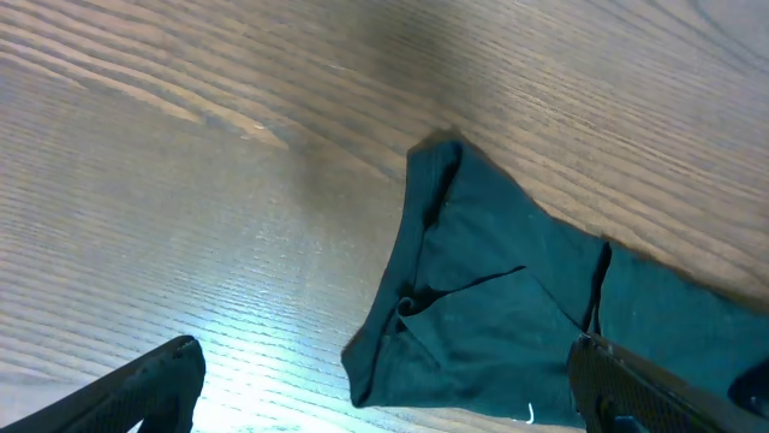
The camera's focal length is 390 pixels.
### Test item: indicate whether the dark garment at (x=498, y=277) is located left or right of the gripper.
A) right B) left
A

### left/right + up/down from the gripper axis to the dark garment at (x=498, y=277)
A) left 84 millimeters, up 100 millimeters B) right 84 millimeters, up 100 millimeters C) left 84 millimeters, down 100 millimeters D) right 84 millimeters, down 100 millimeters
D

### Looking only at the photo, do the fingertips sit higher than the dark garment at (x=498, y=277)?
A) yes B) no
B

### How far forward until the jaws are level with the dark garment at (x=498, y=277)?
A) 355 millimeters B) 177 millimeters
B

